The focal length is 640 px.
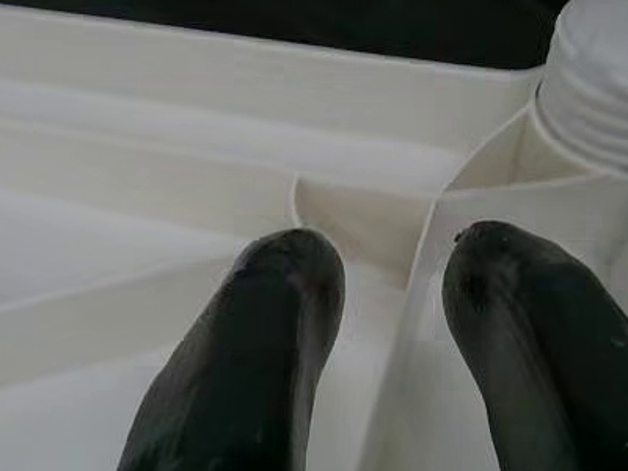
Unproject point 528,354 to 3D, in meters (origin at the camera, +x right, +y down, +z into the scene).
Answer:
(0.023, 0.013, 0.069)

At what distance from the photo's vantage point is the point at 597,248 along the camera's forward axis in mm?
156

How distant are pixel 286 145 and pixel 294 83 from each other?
2.0cm

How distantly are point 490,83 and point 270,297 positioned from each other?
13.0cm

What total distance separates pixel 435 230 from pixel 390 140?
0.055 m

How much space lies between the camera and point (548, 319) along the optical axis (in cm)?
6.9

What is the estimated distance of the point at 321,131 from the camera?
0.201 metres

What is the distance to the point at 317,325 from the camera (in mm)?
80

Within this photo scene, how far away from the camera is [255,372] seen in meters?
0.064

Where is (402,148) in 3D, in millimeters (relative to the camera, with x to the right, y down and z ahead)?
(27, -26, 193)

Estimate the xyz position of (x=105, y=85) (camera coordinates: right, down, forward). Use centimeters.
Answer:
(-7.2, -5.2, 22.3)

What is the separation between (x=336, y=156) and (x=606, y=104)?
0.079 meters

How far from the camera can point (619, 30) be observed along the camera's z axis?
0.133 metres

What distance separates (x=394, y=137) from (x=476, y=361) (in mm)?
117

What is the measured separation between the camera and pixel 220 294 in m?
0.077

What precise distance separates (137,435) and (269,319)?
0.057 ft

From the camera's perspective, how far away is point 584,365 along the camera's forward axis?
63mm

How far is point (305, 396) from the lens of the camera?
0.069 m
